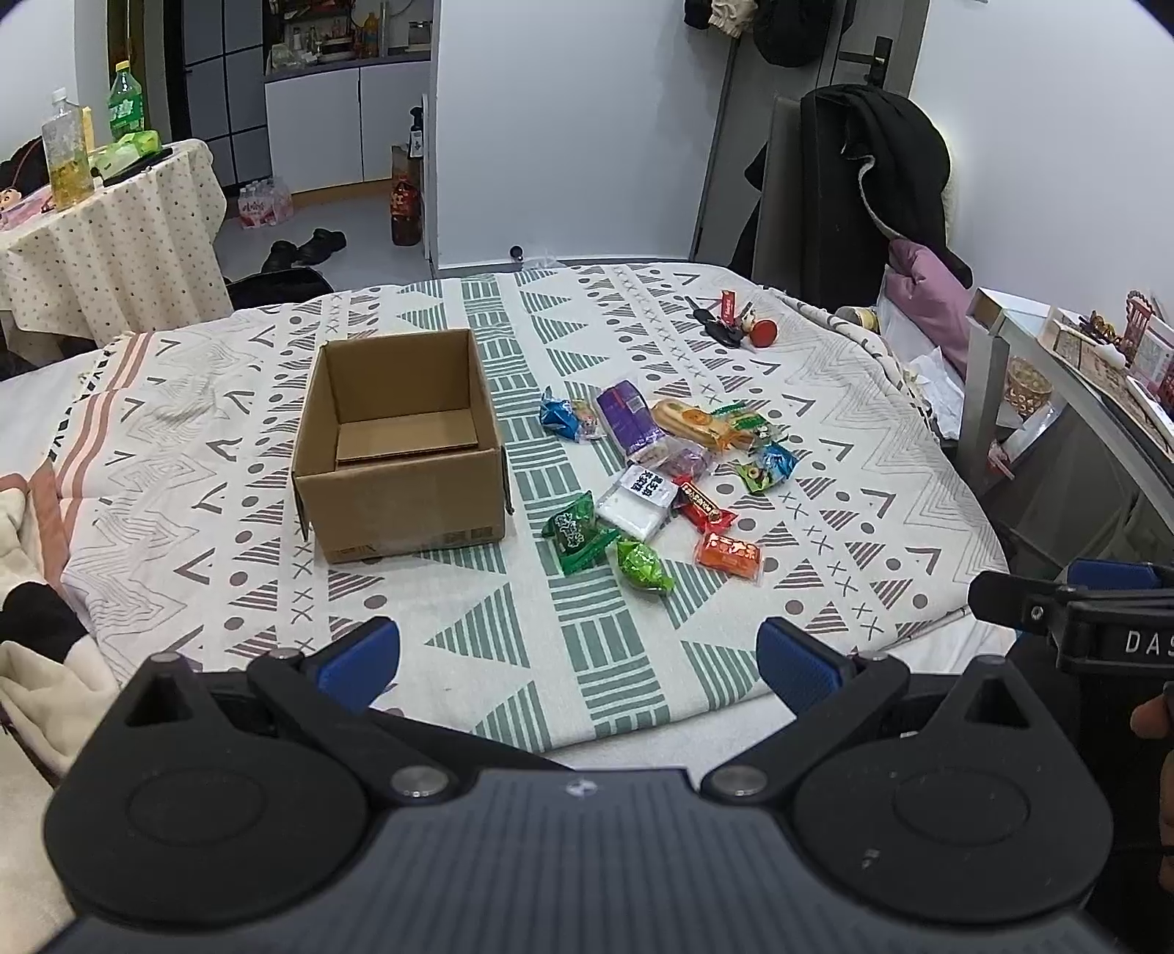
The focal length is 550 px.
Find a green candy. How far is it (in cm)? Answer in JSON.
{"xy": [642, 568], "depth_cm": 42.2}
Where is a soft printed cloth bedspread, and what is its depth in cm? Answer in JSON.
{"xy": [189, 558], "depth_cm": 41.0}
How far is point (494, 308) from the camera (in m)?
0.760
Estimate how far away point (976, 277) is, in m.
0.830
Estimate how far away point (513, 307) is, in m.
0.763
